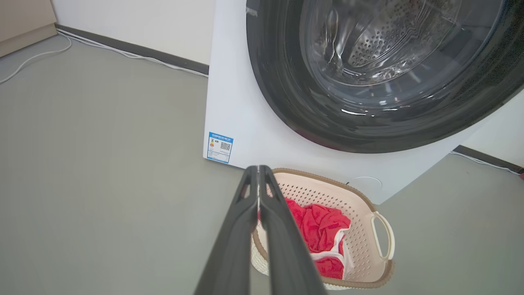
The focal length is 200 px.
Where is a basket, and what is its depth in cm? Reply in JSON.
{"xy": [306, 187], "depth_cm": 55.7}
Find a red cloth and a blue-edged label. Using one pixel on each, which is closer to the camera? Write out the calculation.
Red cloth: pixel (321, 220), depth ≈ 52.6 cm
Blue-edged label: pixel (221, 142), depth ≈ 60.5 cm
Depths: 52.6 < 60.5
Closer to the camera: red cloth
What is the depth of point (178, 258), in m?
0.461
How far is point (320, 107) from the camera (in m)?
0.445
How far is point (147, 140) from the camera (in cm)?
67.1
